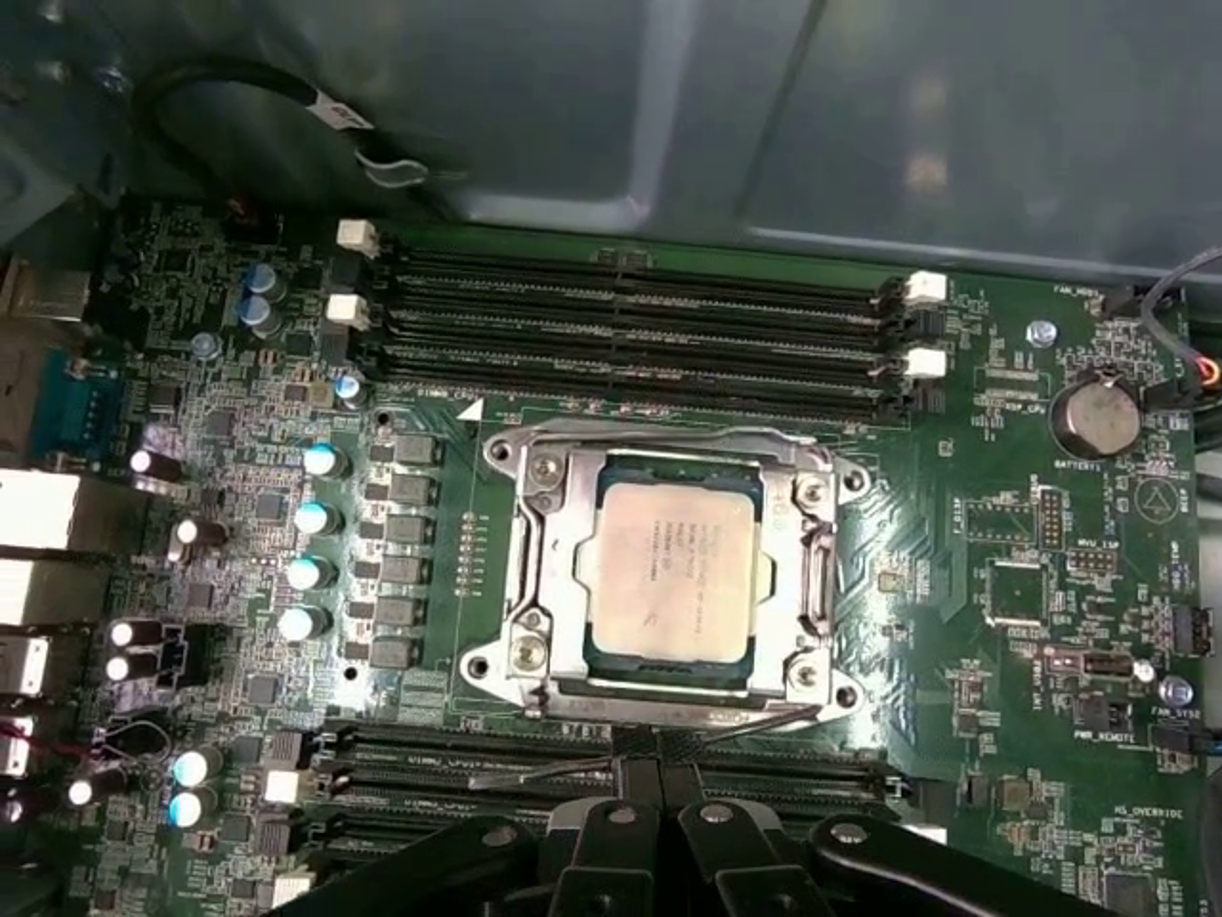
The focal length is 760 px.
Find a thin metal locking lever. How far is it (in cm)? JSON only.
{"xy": [554, 774], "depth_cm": 18.5}
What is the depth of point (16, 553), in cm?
16.8
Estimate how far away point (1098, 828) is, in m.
0.19
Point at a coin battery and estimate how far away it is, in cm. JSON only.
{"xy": [1098, 409], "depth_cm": 20.1}
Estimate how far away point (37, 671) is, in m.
0.17
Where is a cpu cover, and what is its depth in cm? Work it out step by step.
Position in the image: (541, 575)
Edge pixels: (508, 567), (834, 585)
Size in the image = √((834 − 508)² + (585 − 567)²) = 326 px
Physical size ≈ 8.3 cm
Depth = focal length × physical size ÷ size in the image = 760 × 8.3 ÷ 326 = 19.3 cm
